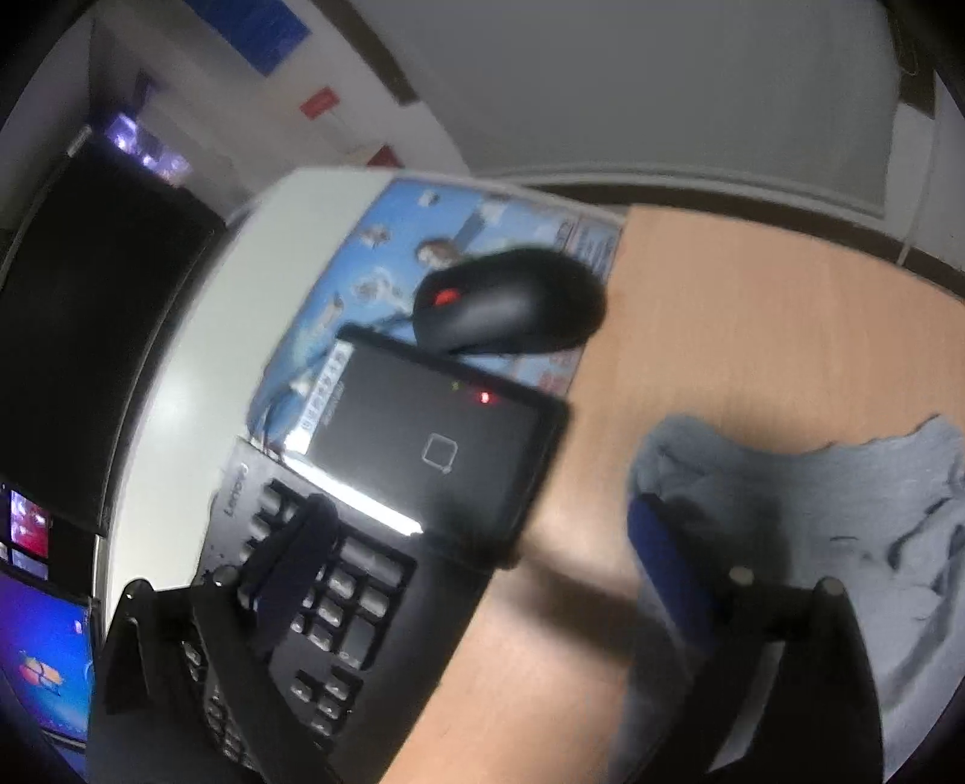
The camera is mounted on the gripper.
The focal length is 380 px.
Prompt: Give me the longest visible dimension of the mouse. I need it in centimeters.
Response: Based on the photo, the length of the mouse is estimated at 10.3 centimeters.

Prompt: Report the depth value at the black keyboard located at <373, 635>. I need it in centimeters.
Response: The z-distance from the camera to the black keyboard located at <373, 635> is 14.6 centimeters.

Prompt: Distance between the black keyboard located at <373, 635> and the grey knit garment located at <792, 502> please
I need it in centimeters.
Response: Measured in 3D, the distance from the black keyboard located at <373, 635> to the grey knit garment located at <792, 502> is 19.6 centimeters.

